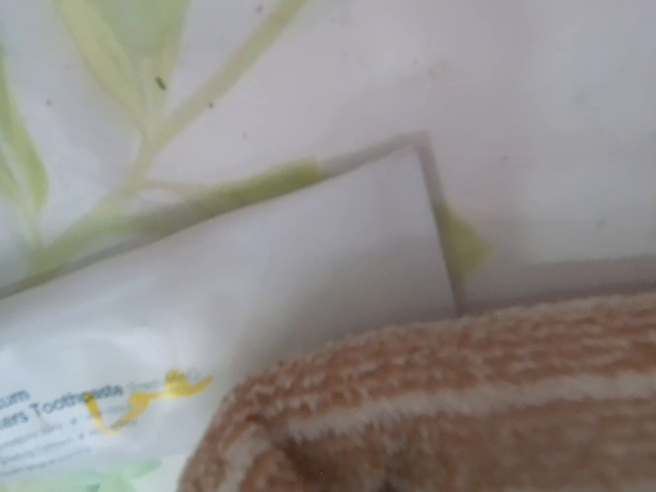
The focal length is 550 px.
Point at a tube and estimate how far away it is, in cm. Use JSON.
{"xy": [85, 373], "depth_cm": 10.7}
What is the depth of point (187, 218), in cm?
10.5
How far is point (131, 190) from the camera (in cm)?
10.5
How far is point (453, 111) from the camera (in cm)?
8.6
